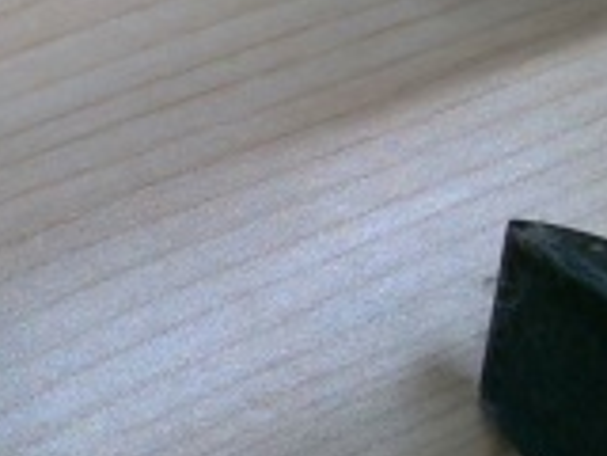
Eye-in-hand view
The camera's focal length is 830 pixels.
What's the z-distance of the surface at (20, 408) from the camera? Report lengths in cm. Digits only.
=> 9.8
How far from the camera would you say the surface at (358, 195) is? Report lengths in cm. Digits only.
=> 12.3
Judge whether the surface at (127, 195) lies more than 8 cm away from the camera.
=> yep
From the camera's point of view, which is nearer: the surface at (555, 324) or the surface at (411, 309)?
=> surface at (555, 324)
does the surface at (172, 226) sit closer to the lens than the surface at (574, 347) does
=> nope
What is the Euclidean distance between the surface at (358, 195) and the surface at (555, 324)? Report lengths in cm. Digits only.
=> 4.2
